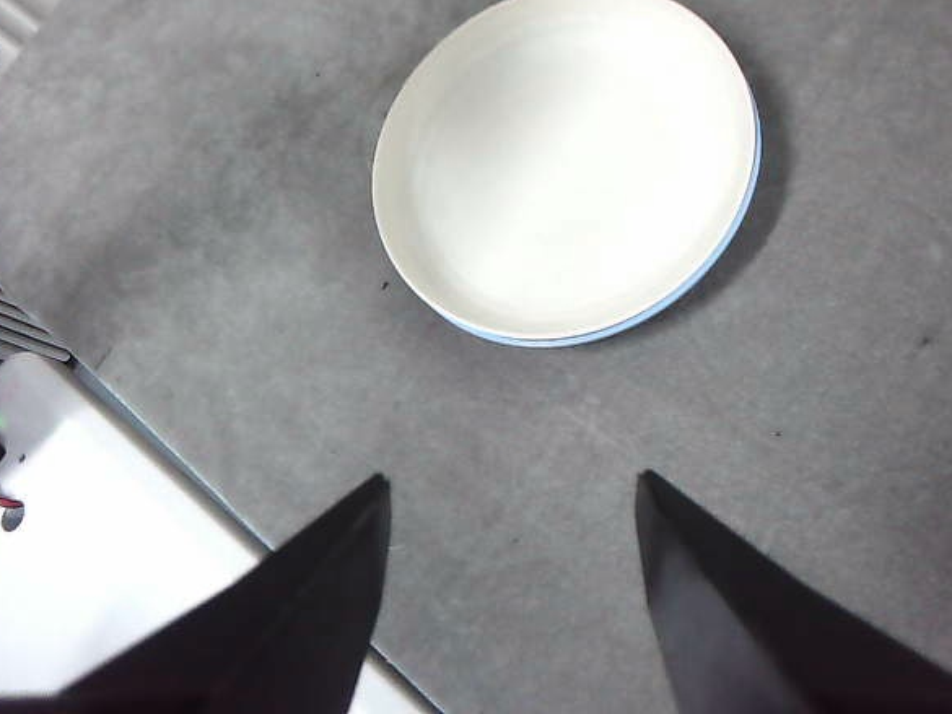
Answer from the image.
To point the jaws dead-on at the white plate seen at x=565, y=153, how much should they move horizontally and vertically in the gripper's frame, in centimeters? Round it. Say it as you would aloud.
right: three centimetres, up: one centimetre

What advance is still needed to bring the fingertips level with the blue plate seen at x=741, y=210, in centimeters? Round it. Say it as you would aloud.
twenty-three centimetres

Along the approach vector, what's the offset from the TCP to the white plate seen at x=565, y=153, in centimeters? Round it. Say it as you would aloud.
thirty-one centimetres

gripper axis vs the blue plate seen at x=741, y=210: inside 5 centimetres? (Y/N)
N

